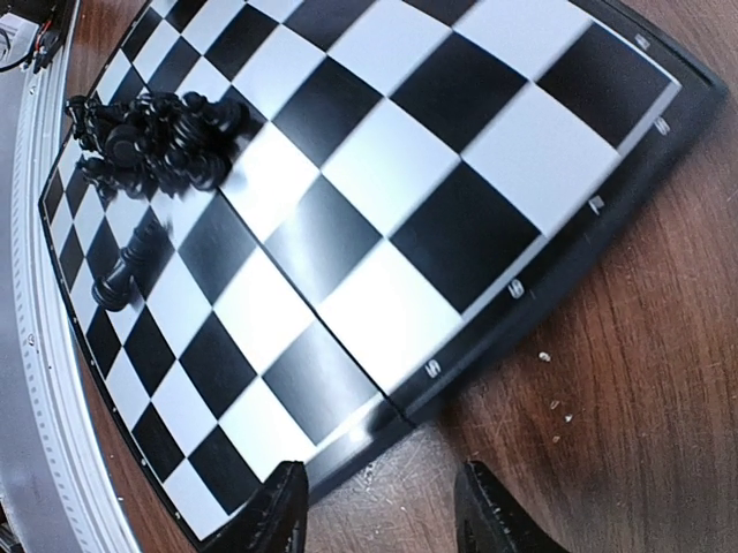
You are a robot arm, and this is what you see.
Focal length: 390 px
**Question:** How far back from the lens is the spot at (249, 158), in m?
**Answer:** Its depth is about 0.133 meters.

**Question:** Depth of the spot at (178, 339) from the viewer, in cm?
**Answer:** 14.5 centimeters.

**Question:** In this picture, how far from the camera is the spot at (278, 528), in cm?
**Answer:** Depth: 6.7 centimeters.

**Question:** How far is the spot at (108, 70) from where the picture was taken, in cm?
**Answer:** It's roughly 18.5 centimeters from the lens.

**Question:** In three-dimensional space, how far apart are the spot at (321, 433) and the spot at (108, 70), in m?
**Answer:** Looks like 0.245 meters.

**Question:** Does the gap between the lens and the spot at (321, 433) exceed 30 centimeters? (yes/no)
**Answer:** No

